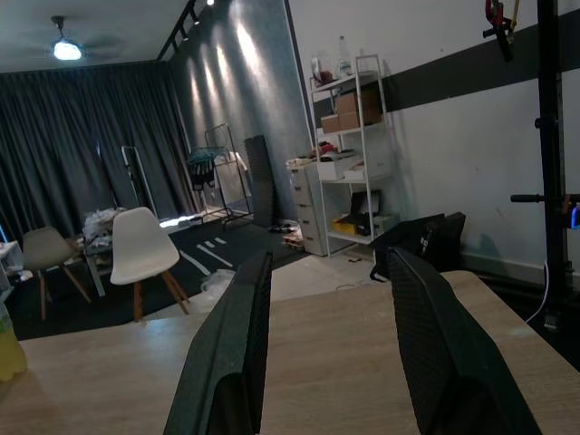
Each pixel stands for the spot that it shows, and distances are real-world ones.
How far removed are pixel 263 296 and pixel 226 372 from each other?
2.4cm

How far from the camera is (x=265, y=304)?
9.1 centimetres

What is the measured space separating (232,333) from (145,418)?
1.498ft

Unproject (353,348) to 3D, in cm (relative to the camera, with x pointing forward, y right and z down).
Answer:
(48.8, 8.4, 18.3)

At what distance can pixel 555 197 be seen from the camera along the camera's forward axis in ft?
3.840

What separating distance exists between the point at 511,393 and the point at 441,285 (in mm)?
26

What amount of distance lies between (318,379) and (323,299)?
191 mm

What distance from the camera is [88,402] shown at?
487 mm

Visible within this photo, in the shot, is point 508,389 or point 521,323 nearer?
point 508,389

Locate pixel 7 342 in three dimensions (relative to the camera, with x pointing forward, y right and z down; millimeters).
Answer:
(578, -448, 208)

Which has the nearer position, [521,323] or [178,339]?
[521,323]

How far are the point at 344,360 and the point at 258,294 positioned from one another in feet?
1.398

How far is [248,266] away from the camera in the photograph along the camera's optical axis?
9.8 centimetres

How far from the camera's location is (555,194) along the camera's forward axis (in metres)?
1.176

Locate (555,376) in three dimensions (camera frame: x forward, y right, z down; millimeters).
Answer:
(377, 273, 171)

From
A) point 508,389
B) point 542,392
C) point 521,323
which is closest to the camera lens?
point 508,389

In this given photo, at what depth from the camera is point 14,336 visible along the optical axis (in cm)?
59.1

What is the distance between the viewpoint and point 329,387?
42.8 cm

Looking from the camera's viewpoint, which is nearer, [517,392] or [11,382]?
[517,392]

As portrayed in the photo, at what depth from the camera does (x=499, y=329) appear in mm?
464

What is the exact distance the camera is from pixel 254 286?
0.087 metres

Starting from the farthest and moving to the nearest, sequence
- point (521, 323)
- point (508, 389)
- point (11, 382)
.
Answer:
1. point (11, 382)
2. point (521, 323)
3. point (508, 389)

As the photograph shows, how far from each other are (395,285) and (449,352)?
0.116 feet
